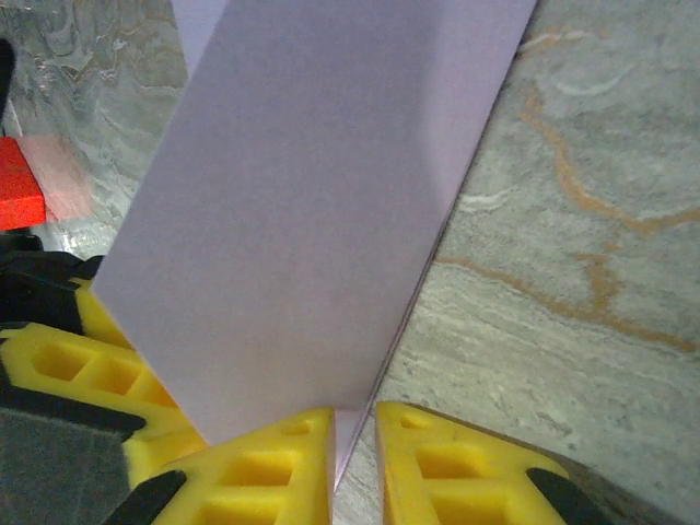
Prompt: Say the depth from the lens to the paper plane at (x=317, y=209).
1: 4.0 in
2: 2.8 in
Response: 2: 2.8 in

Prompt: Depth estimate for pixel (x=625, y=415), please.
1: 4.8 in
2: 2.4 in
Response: 2: 2.4 in

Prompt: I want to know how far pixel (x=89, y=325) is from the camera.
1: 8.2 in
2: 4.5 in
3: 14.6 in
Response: 2: 4.5 in

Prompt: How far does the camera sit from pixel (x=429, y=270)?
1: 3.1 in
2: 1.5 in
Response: 1: 3.1 in

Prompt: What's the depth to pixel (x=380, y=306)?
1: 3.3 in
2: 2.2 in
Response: 1: 3.3 in

